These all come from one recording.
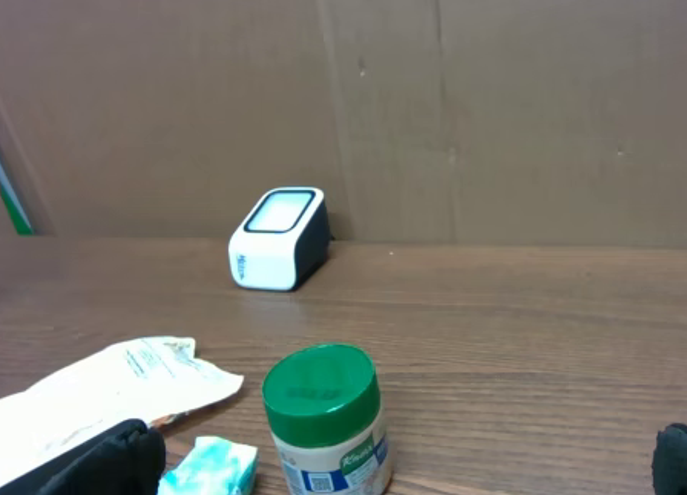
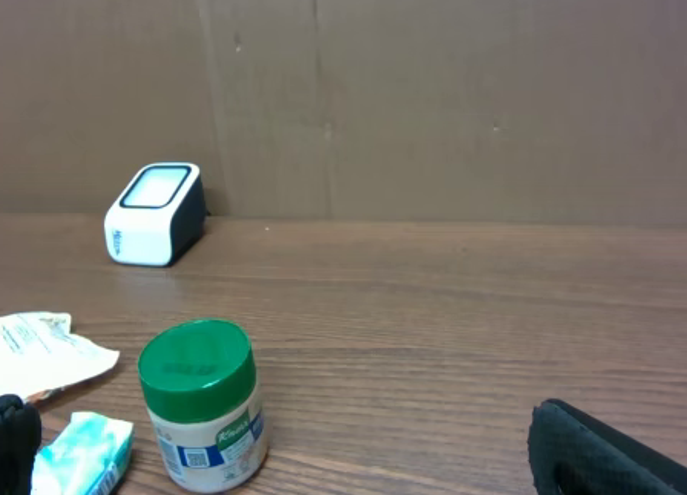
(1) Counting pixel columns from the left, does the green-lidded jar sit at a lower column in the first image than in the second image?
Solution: no
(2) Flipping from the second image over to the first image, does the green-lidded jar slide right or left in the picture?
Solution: right
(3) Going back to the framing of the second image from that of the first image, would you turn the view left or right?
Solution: right
